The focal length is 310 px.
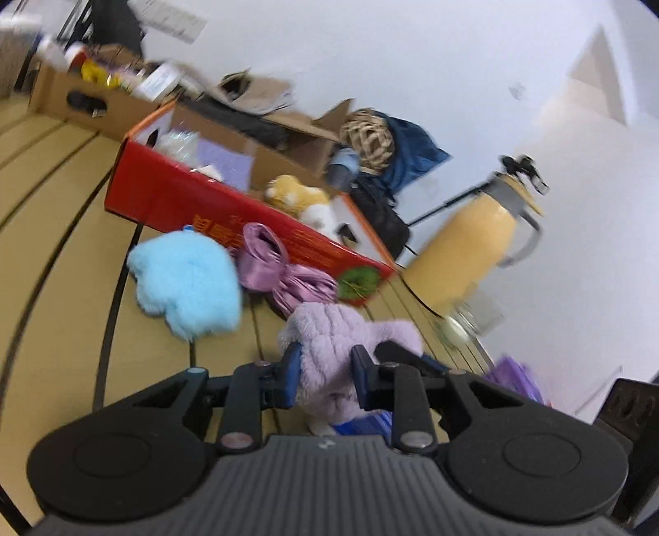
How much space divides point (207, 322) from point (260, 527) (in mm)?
170

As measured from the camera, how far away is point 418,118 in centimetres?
106.1

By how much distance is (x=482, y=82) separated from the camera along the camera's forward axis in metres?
1.005

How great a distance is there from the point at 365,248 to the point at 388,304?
0.345 ft

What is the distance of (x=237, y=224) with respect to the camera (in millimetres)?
267

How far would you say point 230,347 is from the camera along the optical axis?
8.53 inches

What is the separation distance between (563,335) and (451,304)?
1.381 metres

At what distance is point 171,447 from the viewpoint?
0.171ft

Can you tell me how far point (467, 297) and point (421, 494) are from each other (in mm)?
497

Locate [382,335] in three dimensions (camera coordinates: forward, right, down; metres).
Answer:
(0.170, 0.031, 0.034)

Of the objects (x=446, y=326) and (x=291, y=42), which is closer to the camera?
(x=446, y=326)

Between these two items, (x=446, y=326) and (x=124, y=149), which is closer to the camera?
(x=124, y=149)

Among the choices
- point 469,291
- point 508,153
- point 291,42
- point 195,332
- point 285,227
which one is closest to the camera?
point 195,332

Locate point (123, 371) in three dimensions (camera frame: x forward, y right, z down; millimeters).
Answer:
(142, -118, 55)

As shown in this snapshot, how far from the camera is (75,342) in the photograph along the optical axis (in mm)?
132

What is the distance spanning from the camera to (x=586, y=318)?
1243mm

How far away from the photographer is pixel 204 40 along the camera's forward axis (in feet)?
2.221

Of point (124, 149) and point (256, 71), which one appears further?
point (256, 71)

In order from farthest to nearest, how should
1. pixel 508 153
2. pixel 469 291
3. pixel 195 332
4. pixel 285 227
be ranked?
pixel 508 153 > pixel 469 291 > pixel 285 227 > pixel 195 332

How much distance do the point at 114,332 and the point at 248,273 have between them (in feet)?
0.349

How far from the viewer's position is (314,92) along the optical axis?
0.902 metres

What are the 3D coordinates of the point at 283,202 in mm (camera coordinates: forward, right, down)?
(443, -66, -107)

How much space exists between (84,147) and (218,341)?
301 mm
